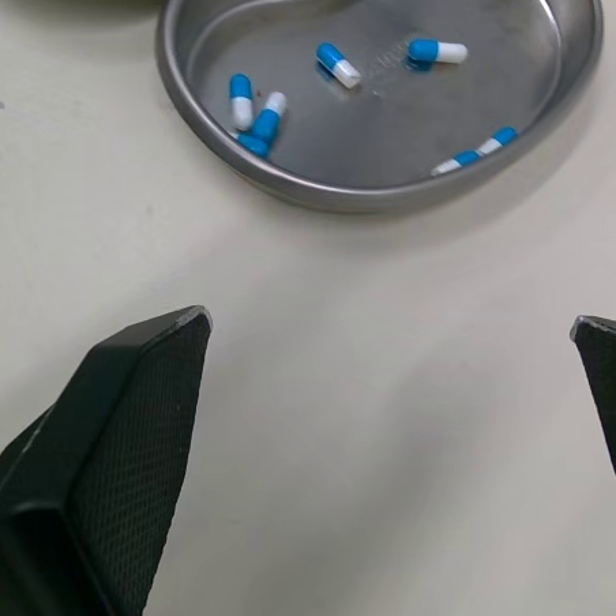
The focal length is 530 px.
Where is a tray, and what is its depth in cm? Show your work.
Pixel: (356, 151)
Endpoints: (166, 87), (582, 87)
Apparent size = 582 - 166 = 416 px
Real size ~ 14.3 cm
Distance = focal length * real size / apparent size = 530 * 14.3 / 416 = 18.2 cm
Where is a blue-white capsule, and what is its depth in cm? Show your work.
Pixel: (331, 57)
Endpoints: (319, 45), (356, 83)
Apparent size = sqrt((356 - 319)**2 + (83 - 45)**2) = 53 px
Real size ~ 2.0 cm
Distance = focal length * real size / apparent size = 530 * 2.0 / 53 = 20.0 cm
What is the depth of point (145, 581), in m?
0.07
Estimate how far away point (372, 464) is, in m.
0.15
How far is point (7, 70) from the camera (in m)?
0.17
